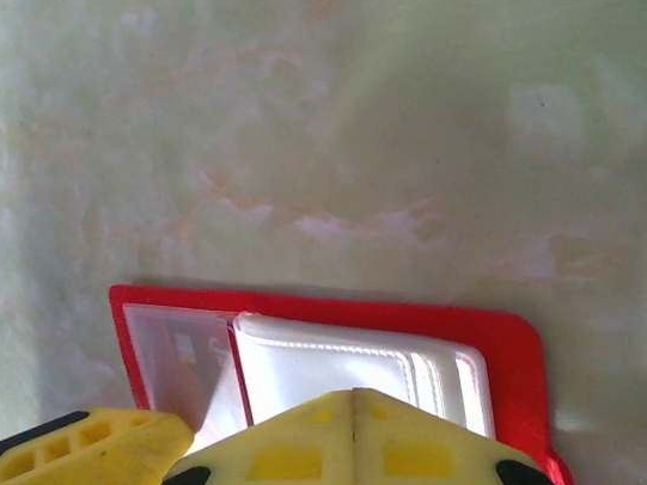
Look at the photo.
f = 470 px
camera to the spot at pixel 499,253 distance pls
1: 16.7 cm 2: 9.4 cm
2
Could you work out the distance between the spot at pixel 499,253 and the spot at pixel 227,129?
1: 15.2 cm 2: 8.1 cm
2
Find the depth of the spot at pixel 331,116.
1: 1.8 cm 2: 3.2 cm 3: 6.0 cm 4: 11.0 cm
4
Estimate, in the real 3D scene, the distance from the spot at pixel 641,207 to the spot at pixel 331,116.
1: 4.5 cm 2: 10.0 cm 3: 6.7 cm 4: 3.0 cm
3
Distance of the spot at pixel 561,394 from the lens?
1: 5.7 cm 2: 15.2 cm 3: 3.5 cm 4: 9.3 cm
4
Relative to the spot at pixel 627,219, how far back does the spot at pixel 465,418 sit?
2.5 cm
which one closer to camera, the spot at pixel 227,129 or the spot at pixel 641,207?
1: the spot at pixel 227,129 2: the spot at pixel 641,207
2
